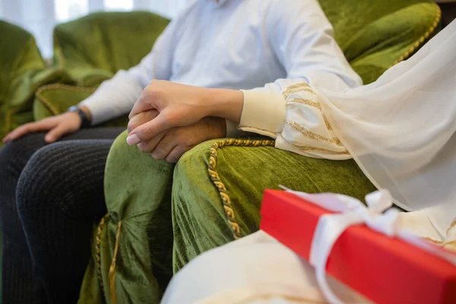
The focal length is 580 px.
Q: Which object lies further away from the lens, the white shirt cuff seen at (263, 113) or the surface at (213, 3)?
A: the surface at (213, 3)
Q: Need depth of the white sleeve with gold embroidery seen at (292, 121) from the camera.
A: 38.6 in
Q: ok so the surface at (368, 184) and the surface at (242, 225), which one is further away from the camera in this shot
A: the surface at (368, 184)
Q: How far off is the surface at (321, 80) from whoever took this picture?
A: 43.1 in
